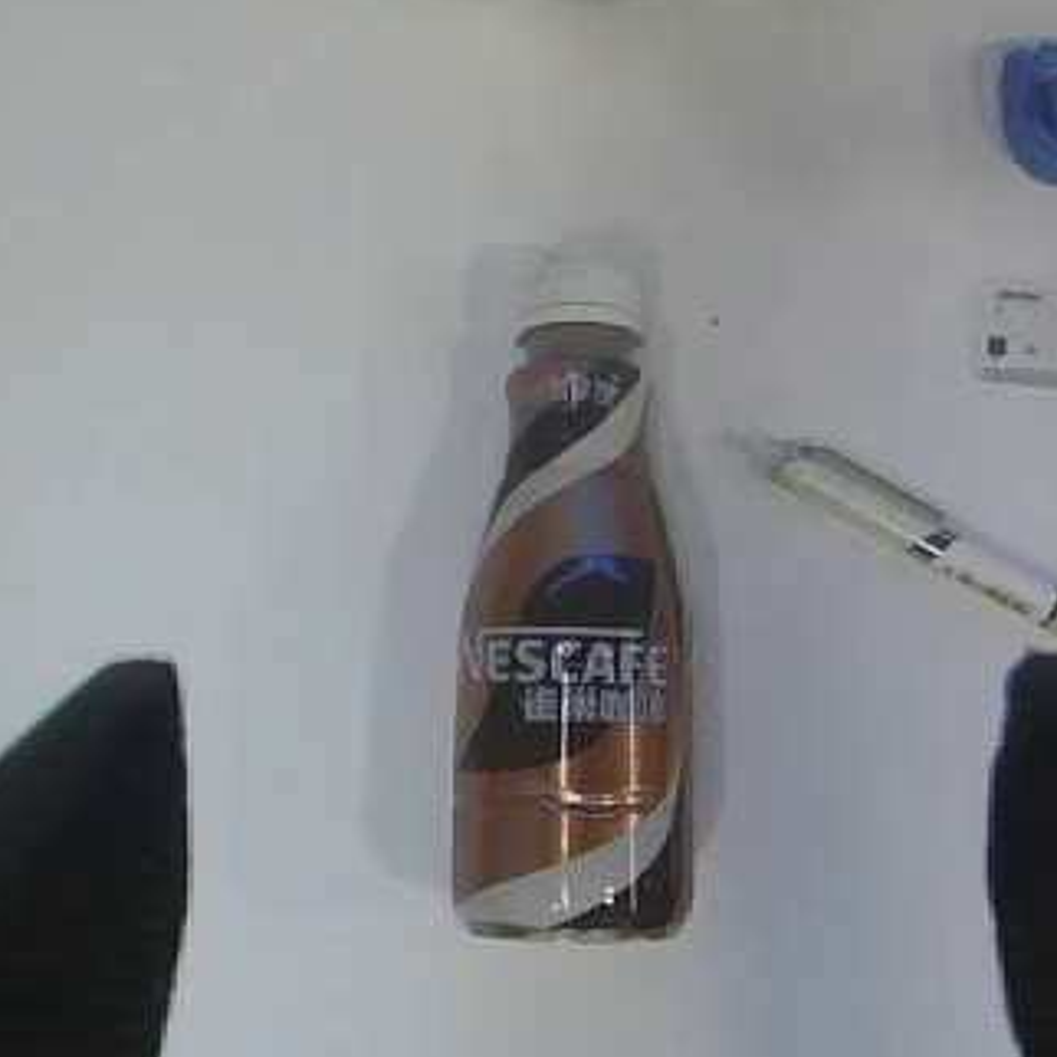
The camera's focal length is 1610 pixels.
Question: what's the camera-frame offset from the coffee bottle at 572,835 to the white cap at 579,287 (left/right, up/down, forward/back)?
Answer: right 0 centimeters, then up 13 centimeters, then forward 5 centimeters

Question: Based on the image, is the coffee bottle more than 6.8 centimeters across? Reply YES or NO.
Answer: NO

